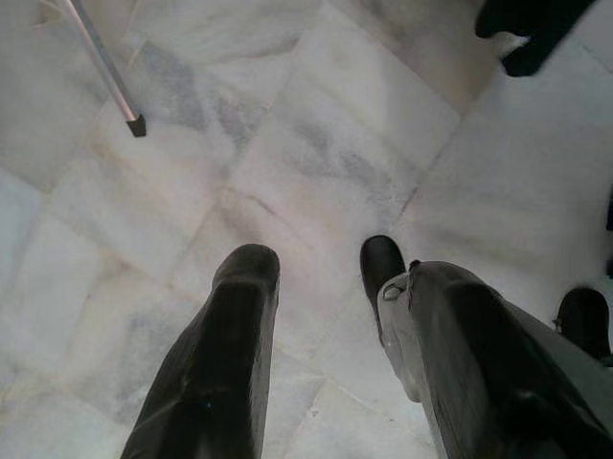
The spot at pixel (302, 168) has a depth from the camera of sixty-six centimetres.
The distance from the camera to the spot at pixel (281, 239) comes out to sixty-seven centimetres.
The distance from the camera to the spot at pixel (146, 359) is sixty-eight centimetres.
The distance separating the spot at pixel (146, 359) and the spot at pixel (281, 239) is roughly thirty-two centimetres.
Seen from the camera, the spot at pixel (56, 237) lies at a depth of sixty-nine centimetres.
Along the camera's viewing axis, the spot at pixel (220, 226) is sixty-eight centimetres out.
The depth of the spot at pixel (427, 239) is sixty-six centimetres.
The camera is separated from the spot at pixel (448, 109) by sixty-five centimetres.
